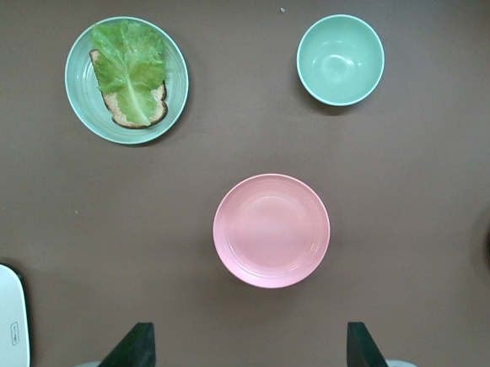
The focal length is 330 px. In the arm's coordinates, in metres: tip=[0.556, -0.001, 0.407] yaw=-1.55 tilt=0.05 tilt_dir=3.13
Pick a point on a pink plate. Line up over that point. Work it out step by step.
Pink plate: pixel (271, 221)
Going straight down, the gripper lands at: (267, 208)
Error right in the image ≈ 0.007 m
Error up in the image ≈ -0.023 m
Image right, in the arm's axes = (cos(yaw), sin(yaw)) = (cos(-1.55), sin(-1.55)) = (0.021, -1.000)
Image up, in the arm's axes = (-sin(yaw), cos(yaw)) = (1.000, 0.021)
Move = error right × image right + error up × image up = 0.007 × (0.021, -1.000) + (-0.023) × (1.000, 0.021) = (-0.023, -0.007) m
Target = tip + move = (0.556, -0.001) + (-0.023, -0.007) = (0.533, -0.008) m
Length of the move = √((-0.023)² + (-0.007)²) = 0.024 m
Lined up already (within 0.02 m)? 0.024 ≥ 0.02, so no
